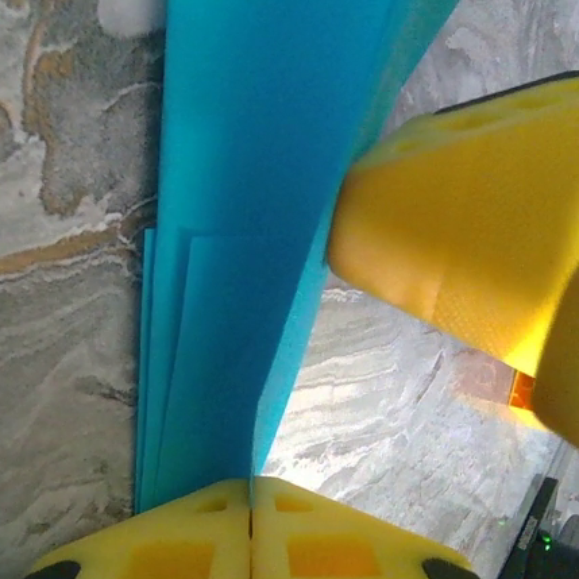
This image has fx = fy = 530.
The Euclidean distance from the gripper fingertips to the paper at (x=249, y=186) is 0.055 m.
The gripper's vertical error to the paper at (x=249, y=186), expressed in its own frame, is 0.055 m up.
